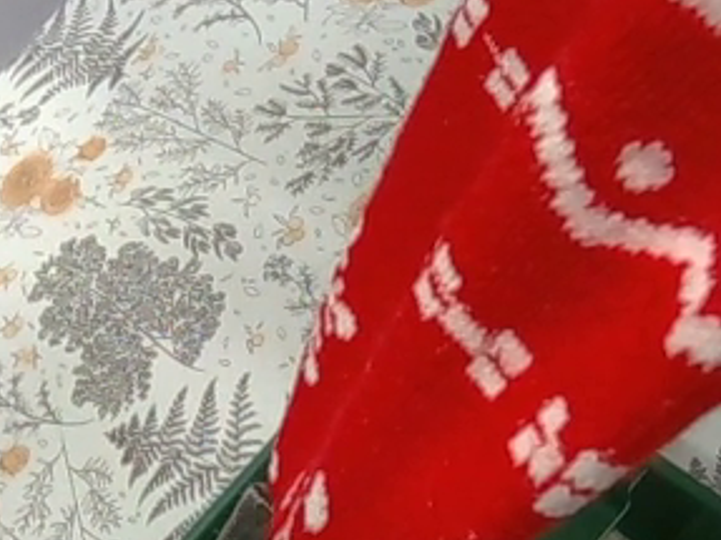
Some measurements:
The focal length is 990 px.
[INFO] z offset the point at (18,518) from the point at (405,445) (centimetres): 45
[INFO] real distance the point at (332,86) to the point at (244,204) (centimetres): 9
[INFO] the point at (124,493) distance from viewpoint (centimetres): 50
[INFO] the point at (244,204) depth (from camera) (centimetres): 57
